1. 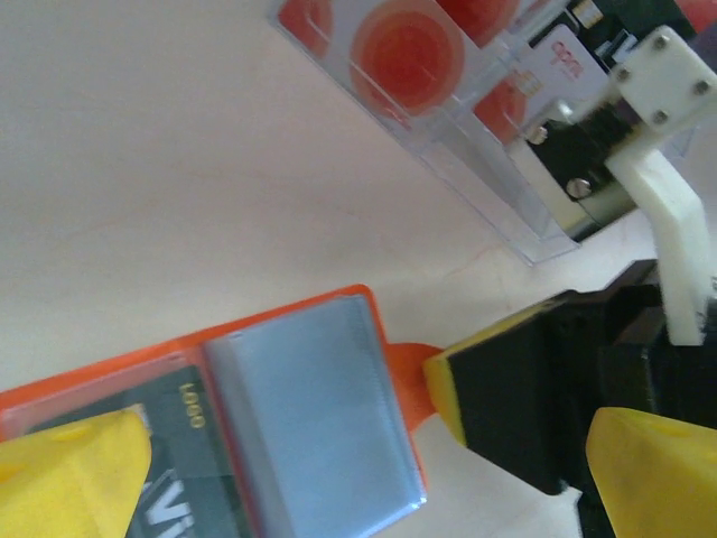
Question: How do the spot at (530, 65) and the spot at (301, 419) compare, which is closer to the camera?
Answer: The nearer one is the spot at (301, 419).

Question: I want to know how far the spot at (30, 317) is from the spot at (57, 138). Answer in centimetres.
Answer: It's about 6.5 centimetres.

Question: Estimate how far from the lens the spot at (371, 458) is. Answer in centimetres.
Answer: Its depth is about 18.3 centimetres.

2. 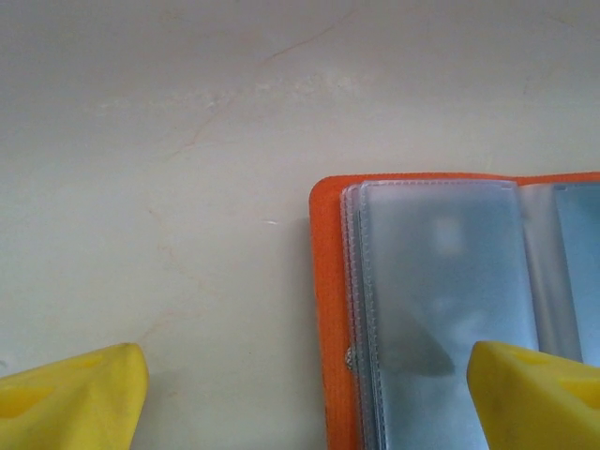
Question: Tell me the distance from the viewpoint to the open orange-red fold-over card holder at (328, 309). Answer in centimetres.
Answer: I'd estimate 10.5 centimetres.

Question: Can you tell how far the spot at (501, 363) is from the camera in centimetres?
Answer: Estimated at 7.9 centimetres.

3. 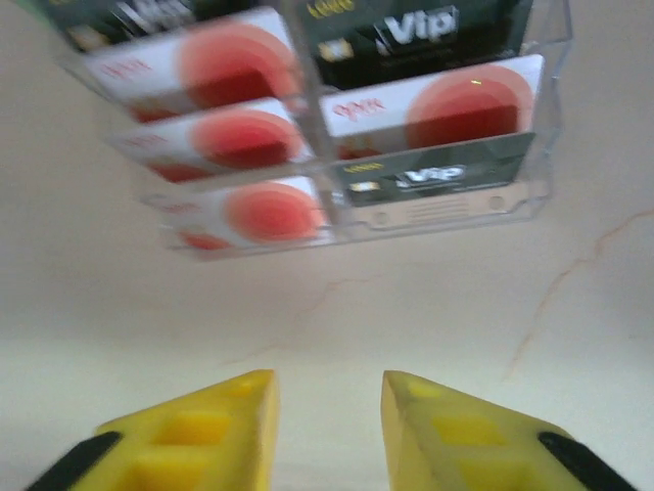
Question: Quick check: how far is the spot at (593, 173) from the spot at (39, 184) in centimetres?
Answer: My estimate is 35.0 centimetres.

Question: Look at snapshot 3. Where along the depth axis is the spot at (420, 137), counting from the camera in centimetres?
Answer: Close to 17.9 centimetres.

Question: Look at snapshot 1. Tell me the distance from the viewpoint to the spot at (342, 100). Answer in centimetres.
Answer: 22.0 centimetres or so.

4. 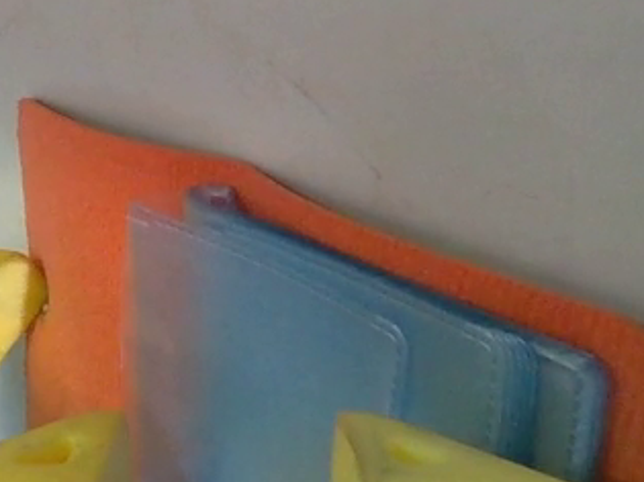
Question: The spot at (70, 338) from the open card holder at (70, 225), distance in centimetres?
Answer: Roughly 2.9 centimetres.

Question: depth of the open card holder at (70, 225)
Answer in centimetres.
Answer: The camera is 17.1 centimetres from the open card holder at (70, 225).

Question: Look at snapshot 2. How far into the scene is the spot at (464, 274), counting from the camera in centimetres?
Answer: 10.4 centimetres from the camera.

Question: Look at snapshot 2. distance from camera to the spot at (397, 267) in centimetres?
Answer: 10.0 centimetres.

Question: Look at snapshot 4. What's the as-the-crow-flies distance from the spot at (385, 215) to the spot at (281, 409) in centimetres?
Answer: Approximately 3.7 centimetres.

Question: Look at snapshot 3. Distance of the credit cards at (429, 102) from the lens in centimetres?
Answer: About 16.5 centimetres from the camera.

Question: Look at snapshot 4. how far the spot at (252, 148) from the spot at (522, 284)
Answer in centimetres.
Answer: They're about 4.9 centimetres apart.

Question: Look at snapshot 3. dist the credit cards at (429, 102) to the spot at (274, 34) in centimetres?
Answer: Close to 6.8 centimetres.

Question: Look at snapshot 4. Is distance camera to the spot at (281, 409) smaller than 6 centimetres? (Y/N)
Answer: N

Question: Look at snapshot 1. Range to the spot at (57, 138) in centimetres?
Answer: Depth: 15.9 centimetres.

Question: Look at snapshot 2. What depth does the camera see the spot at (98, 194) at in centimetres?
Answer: The camera is 11.4 centimetres from the spot at (98, 194).

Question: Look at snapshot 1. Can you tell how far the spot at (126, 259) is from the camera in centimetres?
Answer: Roughly 16.2 centimetres from the viewpoint.

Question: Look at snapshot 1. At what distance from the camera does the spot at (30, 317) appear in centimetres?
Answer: The depth is 14.6 centimetres.

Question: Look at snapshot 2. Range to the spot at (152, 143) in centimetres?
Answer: Roughly 11.8 centimetres from the viewpoint.

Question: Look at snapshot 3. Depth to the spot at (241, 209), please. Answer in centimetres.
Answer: 20.8 centimetres or so.

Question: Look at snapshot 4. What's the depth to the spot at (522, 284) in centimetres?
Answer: It's about 10.2 centimetres away.

